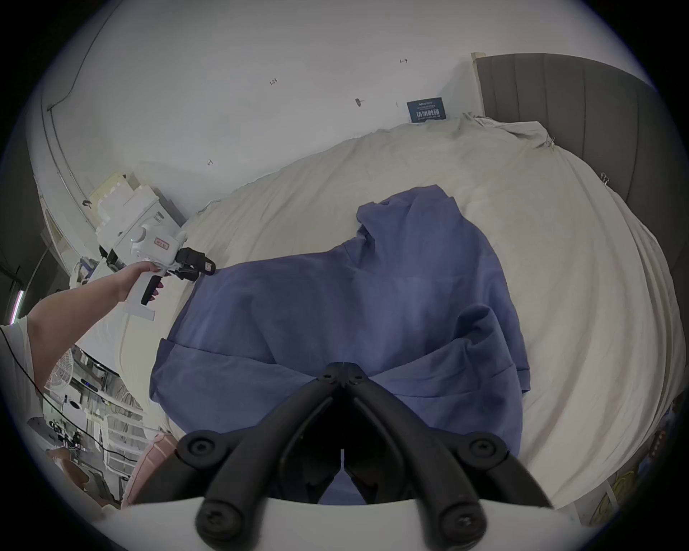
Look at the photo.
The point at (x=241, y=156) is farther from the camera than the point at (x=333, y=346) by 76 cm.
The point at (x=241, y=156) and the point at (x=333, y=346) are 125 cm apart.
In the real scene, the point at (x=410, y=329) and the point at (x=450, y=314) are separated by 4 cm, point to point.
